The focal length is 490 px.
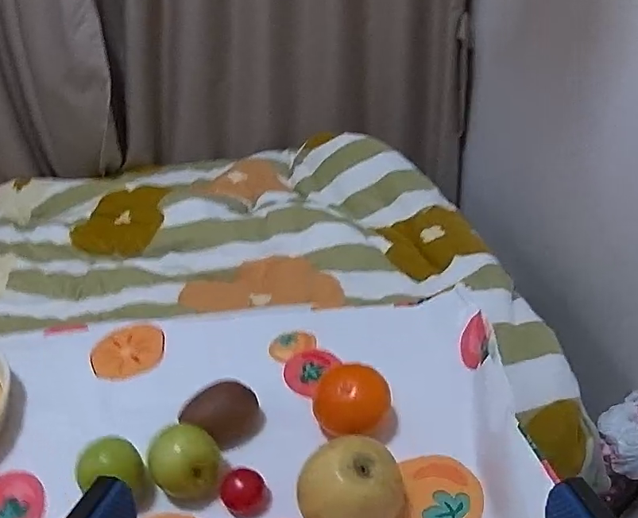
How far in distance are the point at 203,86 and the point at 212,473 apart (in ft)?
4.169

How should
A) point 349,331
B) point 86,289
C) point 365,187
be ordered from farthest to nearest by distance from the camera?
point 365,187 > point 86,289 > point 349,331

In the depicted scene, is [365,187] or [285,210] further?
[365,187]

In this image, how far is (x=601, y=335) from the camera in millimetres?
851

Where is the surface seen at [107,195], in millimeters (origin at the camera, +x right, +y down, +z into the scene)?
(-535, -176, 1159)

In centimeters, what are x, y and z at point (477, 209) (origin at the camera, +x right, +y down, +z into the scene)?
(48.1, -16.2, 143.7)

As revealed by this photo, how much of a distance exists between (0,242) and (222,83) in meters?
0.771

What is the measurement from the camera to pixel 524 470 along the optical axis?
0.274 meters

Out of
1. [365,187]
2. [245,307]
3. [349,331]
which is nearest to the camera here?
[349,331]

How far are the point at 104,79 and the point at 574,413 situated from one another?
1.283 metres

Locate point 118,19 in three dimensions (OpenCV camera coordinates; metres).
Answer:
(-0.560, -0.702, 1.185)

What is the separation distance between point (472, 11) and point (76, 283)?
1.292m

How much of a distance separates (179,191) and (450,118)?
2.776 ft

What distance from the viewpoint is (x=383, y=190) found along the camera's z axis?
3.724 feet

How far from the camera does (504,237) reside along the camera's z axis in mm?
1275

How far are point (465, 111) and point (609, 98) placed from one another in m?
0.681

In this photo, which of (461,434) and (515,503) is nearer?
(515,503)

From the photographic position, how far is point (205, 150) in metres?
1.469

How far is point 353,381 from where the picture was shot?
35.9 centimetres

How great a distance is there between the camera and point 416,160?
1576 mm

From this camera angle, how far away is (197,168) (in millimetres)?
1402

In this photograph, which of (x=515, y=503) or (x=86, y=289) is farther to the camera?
(x=86, y=289)

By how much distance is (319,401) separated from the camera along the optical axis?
1.192ft
